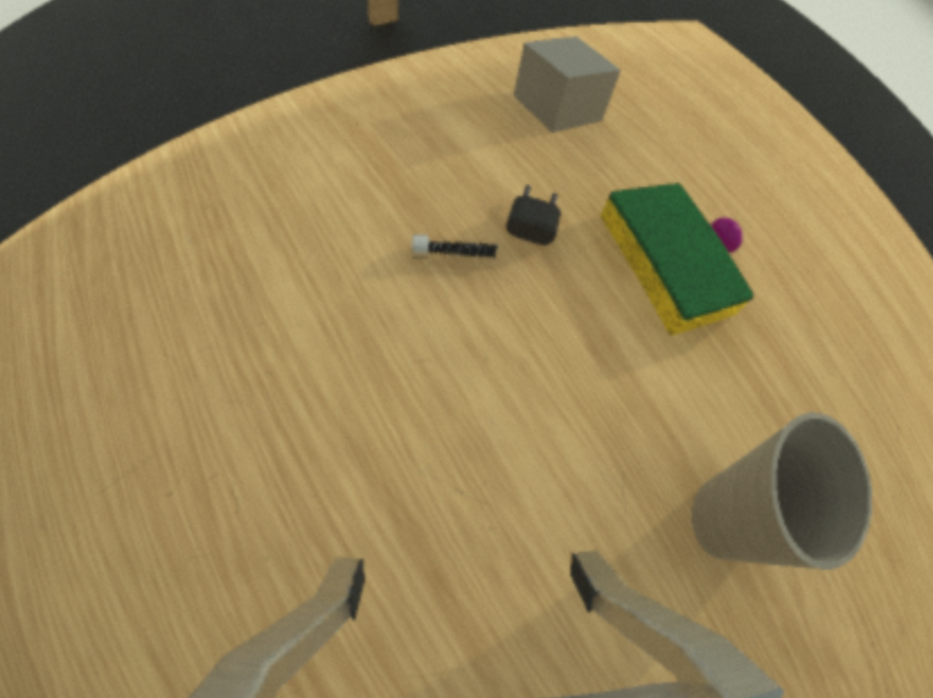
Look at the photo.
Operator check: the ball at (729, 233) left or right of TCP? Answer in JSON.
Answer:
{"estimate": "right"}
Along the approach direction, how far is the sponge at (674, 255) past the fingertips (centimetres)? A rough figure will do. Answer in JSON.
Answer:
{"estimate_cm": 14}
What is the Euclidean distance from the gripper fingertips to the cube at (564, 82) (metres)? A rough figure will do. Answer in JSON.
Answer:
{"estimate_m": 0.33}
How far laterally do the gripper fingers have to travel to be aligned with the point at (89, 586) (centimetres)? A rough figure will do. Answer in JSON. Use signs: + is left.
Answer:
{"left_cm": 21}
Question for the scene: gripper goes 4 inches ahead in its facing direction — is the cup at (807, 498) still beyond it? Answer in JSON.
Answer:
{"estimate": false}
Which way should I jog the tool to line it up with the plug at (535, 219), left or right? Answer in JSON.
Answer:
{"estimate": "right"}
